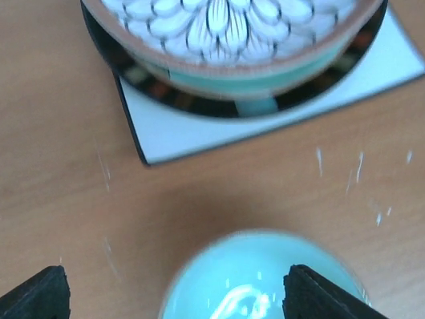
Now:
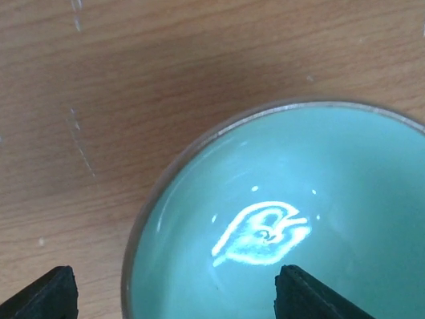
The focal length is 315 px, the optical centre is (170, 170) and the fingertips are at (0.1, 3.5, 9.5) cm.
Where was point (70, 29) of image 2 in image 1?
[103, 190]
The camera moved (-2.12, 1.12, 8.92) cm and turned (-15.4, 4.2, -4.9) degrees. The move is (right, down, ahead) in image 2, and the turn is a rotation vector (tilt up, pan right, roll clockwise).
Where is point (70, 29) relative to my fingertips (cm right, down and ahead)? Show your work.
Match in image 1: (103, 190)
Lens distortion: small
Corrected for the turn = (103, 190) rotated by (15.4, -4.2, 4.9) degrees = (79, 97)
Parallax in y = 97 − 29 = 68 px
Pixels from centre = 97 − 170 = -73 px
Depth = (focal length × move down − pixels from centre × move ahead) ÷ parallax = (315 × 1.12 − (-73) × 8.92) ÷ 68 = (352.8 − (-651.16)) ÷ 68 = 1003.96 ÷ 68 = 14.8 cm
Right of the camera = (x − centre x) × depth ÷ focal length = (70 − 170) × 14.8 ÷ 315 = -4.7 cm
Down from the camera = (y − centre y) × depth ÷ focal length = (29 − 170) × 14.8 ÷ 315 = -6.6 cm
Offset = (right, down, depth) − fingertips = (-4.7, -6.6, 14.8) − (0.1, 3.5, 9.5) = (-4.8, -10.1, 5.3) cm
Is that point where the fingertips would close? no
